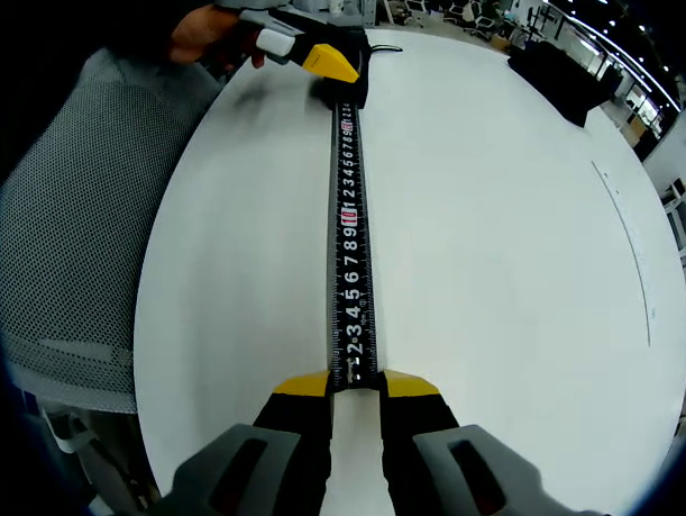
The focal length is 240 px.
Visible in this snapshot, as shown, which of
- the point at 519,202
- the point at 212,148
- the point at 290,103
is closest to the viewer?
the point at 519,202

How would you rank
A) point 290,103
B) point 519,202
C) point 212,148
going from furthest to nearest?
point 290,103
point 212,148
point 519,202

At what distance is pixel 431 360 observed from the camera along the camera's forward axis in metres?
0.13

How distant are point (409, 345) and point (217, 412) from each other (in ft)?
0.44

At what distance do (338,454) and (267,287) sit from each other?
11.6 cm

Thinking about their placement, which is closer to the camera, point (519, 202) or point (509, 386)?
point (509, 386)

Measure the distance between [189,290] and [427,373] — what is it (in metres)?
0.17

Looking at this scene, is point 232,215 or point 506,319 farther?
point 232,215

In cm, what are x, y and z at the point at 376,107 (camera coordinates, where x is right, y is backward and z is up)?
(3.5, -21.7, 16.1)

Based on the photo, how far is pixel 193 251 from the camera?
162 mm

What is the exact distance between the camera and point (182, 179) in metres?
0.20

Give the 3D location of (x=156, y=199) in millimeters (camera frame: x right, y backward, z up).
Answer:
(-209, -200, 65)

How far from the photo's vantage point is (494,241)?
153mm

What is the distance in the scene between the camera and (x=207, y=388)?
4.86 inches

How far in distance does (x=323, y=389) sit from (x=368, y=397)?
48 mm

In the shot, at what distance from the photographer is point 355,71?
0.16m

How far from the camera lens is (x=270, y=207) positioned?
0.17 meters

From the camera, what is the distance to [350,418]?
11.6 centimetres

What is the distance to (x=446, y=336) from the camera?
0.13 meters

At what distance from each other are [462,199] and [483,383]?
0.14m

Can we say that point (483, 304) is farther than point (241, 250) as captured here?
No

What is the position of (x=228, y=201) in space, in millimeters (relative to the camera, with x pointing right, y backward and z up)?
(-95, -177, 46)

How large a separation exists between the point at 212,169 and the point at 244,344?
0.17 metres
